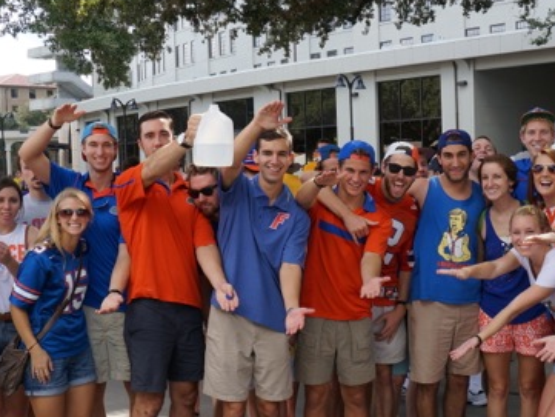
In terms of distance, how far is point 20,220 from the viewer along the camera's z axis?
505 cm

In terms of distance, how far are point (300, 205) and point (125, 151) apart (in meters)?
39.4

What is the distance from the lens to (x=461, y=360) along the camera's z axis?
5036 mm

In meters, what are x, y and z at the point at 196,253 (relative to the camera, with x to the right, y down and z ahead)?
(-0.44, 0.24, 4.56)

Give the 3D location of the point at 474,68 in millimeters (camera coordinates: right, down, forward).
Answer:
(7400, -5276, 31647)

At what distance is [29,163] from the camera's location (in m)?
4.99

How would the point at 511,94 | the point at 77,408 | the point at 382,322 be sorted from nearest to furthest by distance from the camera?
the point at 77,408 → the point at 382,322 → the point at 511,94

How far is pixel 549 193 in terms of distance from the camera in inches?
203

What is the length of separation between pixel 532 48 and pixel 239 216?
2698cm

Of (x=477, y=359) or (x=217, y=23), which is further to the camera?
(x=217, y=23)

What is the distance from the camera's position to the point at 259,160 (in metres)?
4.42

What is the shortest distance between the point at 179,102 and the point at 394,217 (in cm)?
4016

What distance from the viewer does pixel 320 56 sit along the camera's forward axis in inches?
1695

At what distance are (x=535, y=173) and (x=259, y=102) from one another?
112ft

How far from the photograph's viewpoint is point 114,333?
4571 millimetres

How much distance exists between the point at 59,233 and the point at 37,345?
0.57m

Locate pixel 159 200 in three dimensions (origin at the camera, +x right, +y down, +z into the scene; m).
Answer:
(-0.63, -0.04, 4.49)

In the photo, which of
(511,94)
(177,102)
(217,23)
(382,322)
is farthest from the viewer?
(177,102)

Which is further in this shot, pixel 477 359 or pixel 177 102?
pixel 177 102

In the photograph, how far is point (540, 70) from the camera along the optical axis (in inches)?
1409

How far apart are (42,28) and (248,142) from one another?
1695 centimetres

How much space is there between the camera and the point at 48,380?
427 cm

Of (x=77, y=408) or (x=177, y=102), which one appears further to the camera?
(x=177, y=102)
